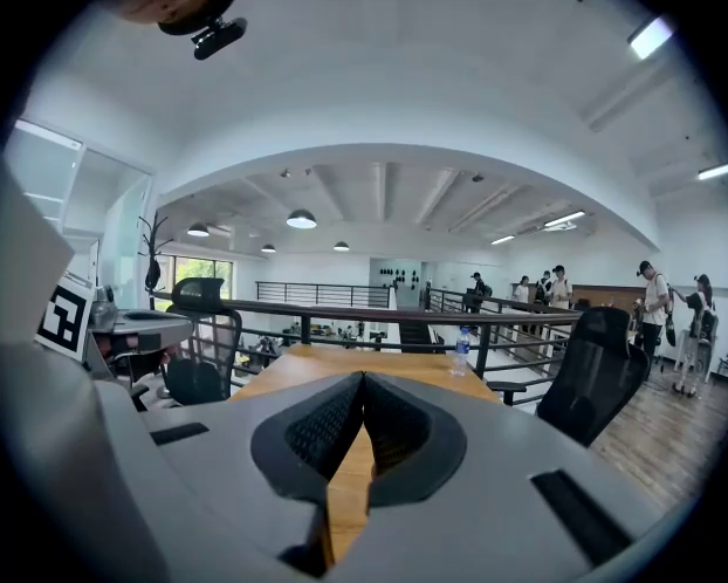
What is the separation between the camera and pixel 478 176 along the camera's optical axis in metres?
2.113

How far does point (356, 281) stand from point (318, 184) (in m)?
3.321

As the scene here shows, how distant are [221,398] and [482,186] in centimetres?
506.0

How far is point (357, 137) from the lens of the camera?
1.030 metres

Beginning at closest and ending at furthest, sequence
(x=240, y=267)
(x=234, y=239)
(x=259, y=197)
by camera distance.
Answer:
(x=259, y=197) < (x=234, y=239) < (x=240, y=267)

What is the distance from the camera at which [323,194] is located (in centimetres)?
432.1

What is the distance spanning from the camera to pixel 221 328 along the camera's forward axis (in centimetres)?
71.3

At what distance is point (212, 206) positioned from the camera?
4111mm

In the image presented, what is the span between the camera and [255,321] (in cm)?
548.4

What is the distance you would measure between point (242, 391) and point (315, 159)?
157.5 cm

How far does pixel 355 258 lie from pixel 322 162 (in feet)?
15.808

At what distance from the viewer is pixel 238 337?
2.364 ft

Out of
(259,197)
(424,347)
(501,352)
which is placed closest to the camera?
(424,347)

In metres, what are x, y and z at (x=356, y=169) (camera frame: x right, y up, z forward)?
(-0.176, 2.717, 3.461)

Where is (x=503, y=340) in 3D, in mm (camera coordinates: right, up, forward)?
(2245, -792, 2357)

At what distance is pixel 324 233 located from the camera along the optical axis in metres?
5.967

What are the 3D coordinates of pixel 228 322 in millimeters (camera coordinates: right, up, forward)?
(-644, -150, 723)

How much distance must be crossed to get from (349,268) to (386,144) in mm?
5102

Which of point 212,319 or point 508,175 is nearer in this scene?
point 212,319

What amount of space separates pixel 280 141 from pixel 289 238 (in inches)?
210.60

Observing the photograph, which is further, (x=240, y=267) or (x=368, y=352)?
(x=240, y=267)

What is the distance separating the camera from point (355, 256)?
19.830 ft

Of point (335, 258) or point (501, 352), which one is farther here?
point (335, 258)
